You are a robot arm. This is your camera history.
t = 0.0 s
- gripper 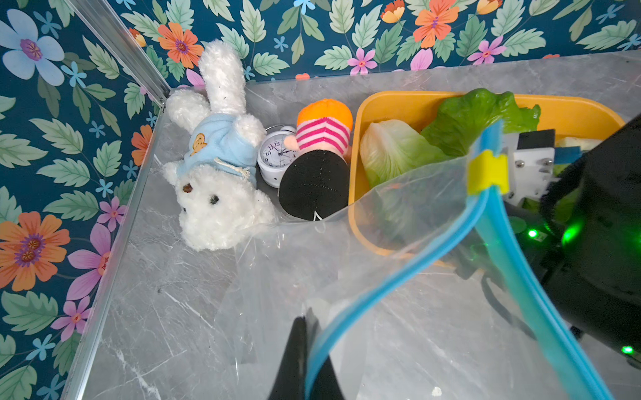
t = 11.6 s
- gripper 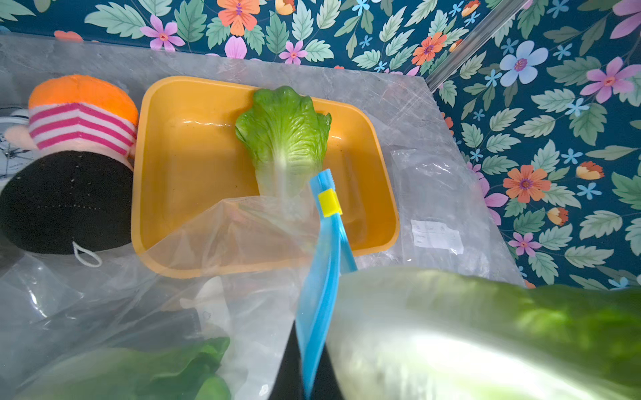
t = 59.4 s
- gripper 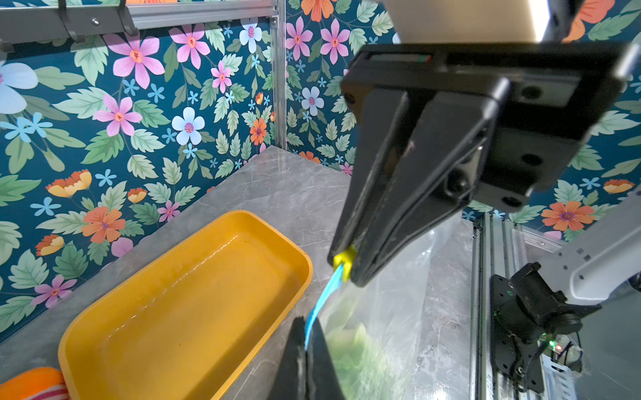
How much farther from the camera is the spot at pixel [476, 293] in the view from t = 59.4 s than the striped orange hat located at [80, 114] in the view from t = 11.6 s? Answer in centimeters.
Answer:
26.7
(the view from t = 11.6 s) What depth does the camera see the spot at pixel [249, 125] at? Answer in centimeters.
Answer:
31.8
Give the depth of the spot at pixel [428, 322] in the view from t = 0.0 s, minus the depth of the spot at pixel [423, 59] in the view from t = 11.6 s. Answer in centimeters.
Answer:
-31.2
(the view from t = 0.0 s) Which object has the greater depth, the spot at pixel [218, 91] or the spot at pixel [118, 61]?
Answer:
spot at pixel [118, 61]
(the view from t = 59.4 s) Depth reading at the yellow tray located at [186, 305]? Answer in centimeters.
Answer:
43.2
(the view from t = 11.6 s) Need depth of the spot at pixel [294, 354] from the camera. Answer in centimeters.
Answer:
7.3
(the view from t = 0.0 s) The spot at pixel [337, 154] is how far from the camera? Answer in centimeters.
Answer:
32.5
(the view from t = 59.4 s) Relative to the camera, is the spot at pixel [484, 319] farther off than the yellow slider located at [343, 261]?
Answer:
Yes.
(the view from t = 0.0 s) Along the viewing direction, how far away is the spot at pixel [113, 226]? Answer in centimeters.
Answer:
44.2
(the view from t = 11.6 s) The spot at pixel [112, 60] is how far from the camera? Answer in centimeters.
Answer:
34.8
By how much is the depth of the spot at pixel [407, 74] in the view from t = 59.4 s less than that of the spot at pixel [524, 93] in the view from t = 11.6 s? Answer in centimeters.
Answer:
42.0
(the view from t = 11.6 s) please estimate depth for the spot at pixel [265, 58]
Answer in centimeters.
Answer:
47.7
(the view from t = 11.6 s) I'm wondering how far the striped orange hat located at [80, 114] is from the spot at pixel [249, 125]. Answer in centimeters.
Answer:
17.2
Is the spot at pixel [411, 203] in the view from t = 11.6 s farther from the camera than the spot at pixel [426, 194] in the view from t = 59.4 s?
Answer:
Yes.
